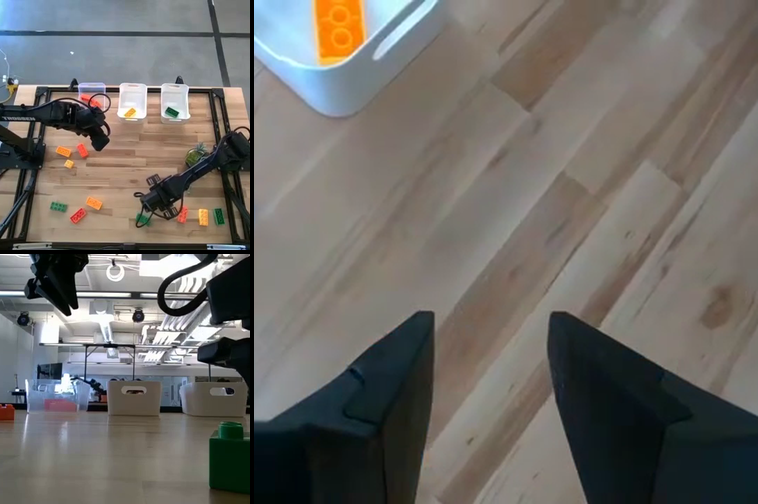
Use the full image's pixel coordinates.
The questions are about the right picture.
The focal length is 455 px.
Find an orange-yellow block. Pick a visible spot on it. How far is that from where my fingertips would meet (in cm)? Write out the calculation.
Where the fingertips would meet: pixel (499, 336), depth ~ 11.0 cm
Orange-yellow block: pixel (338, 28), depth ~ 29.2 cm
Forward = object depth - fingertip depth = 29.2 - 11.0 = 18.2 cm
Right of the fingertips ~ -8.7 cm
Down from the fingertips ~ -16.7 cm
Straight-line distance = sqrt(forward**2 + right**2 + down**2) = sqrt(18.2**2 + (-8.7)**2 + (-16.7)**2) = 26.2 cm
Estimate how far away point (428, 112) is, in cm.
31.8
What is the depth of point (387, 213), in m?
0.304
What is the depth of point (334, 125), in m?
0.309
